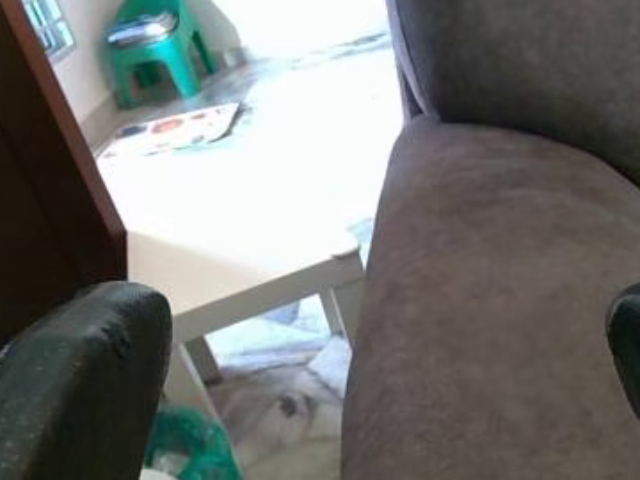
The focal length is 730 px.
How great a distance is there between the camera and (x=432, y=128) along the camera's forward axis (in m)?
0.78

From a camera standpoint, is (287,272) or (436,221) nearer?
(436,221)

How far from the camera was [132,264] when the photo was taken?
3.771ft

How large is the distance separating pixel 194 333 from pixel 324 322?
49.2cm

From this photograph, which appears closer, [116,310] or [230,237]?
[116,310]

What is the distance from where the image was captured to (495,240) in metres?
0.55

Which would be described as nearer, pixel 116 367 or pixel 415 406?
pixel 116 367

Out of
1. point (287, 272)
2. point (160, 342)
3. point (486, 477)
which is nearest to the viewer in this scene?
point (160, 342)

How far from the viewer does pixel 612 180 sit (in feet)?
2.25

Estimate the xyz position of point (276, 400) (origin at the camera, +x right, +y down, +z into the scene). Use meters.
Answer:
(-0.080, 0.295, 1.306)

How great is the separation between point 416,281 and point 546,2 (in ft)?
1.13

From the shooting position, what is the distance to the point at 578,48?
69.1cm

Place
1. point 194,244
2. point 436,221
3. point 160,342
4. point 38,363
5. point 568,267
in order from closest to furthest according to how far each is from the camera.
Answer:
point 38,363 → point 160,342 → point 568,267 → point 436,221 → point 194,244

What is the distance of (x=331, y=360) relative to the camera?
4.457 feet

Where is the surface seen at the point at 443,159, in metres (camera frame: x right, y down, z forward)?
(0.123, -0.081, 0.708)

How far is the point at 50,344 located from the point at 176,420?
2.969 ft

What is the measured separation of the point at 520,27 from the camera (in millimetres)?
701

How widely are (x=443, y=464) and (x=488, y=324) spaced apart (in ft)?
0.38

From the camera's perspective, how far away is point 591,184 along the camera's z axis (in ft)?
2.16

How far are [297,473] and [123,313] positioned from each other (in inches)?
44.04

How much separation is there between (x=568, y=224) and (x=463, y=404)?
0.755 feet

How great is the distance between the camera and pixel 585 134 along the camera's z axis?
70.7 cm

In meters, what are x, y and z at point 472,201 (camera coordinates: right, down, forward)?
(0.132, -0.034, 0.614)
